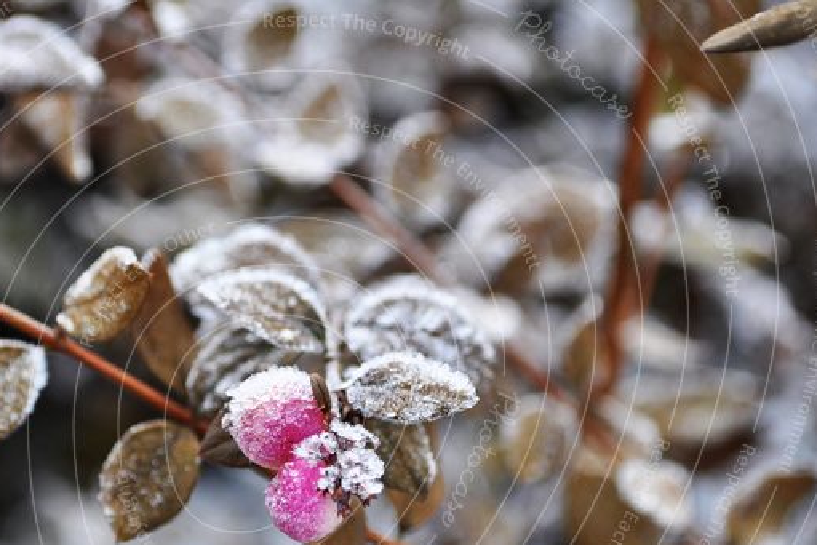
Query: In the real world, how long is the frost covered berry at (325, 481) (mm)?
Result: approx. 14 mm
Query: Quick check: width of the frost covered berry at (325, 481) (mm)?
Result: approx. 9 mm
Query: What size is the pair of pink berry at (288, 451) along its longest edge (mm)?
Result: approx. 18 mm
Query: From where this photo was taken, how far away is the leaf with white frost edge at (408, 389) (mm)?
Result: approx. 158 mm
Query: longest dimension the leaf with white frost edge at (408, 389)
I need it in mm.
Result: approx. 14 mm
